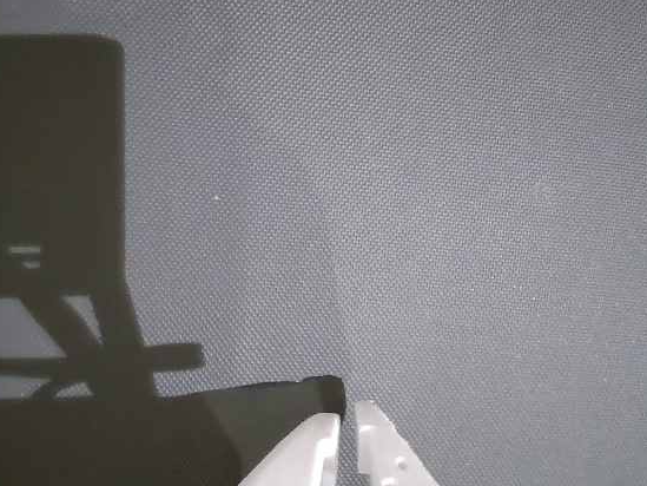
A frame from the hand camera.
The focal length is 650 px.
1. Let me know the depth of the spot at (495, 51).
The spot at (495, 51) sits about 130 millimetres away.
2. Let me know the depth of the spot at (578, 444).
The spot at (578, 444) sits about 138 millimetres away.
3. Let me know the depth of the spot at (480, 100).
The spot at (480, 100) sits about 131 millimetres away.
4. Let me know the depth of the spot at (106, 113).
The spot at (106, 113) sits about 125 millimetres away.
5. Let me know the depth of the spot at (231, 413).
The spot at (231, 413) sits about 131 millimetres away.
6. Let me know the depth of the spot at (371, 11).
The spot at (371, 11) sits about 128 millimetres away.
